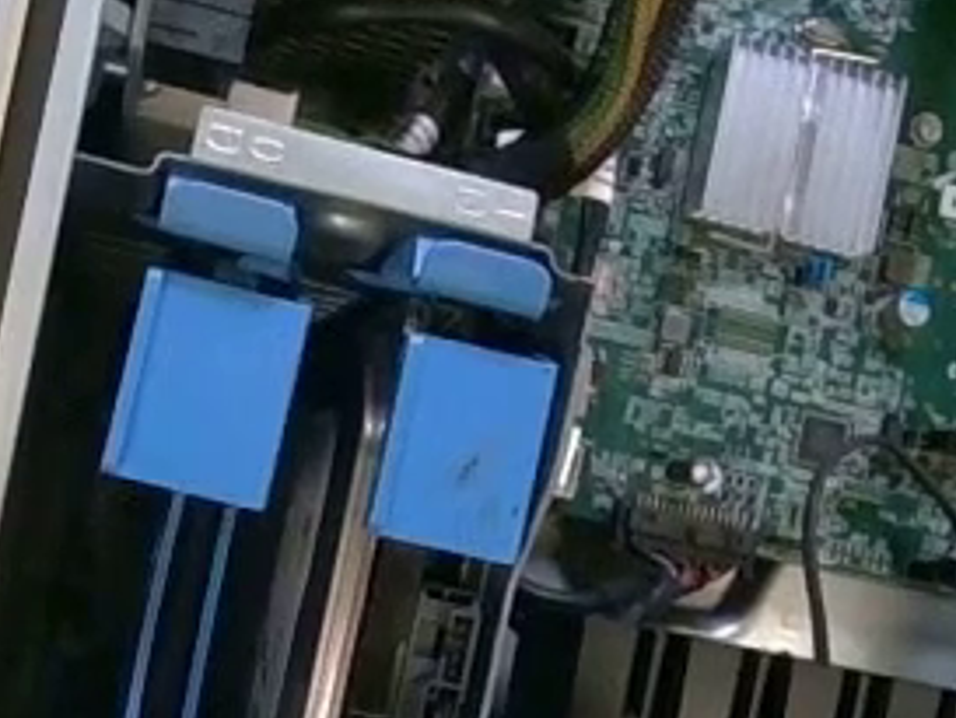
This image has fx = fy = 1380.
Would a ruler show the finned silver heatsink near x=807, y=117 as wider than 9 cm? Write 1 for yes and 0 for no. 0
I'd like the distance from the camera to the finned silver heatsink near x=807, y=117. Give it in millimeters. around 316 mm
